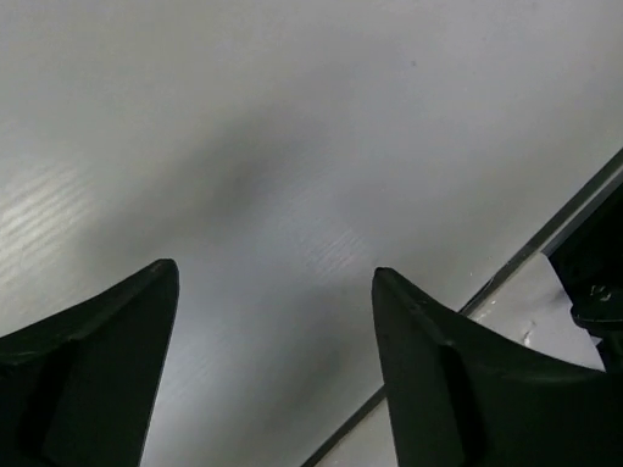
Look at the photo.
The estimated depth of the surface at (452, 462) from the camera is 76 mm.
In terms of distance to the camera, between the surface at (29, 465) and the surface at (566, 276) the larger belongs to the surface at (566, 276).
Looking through the camera, the surface at (530, 371) is about 69 mm away.
The depth at the surface at (294, 333) is 253 mm.
In camera coordinates, the surface at (107, 122) has a depth of 215 mm.
From the viewpoint of this photo, the surface at (163, 172) is 225 mm away.
distance from the surface at (566, 276) to the surface at (530, 371) is roughly 277 mm
From the surface at (452, 462) to the surface at (107, 122) it is 200 mm.
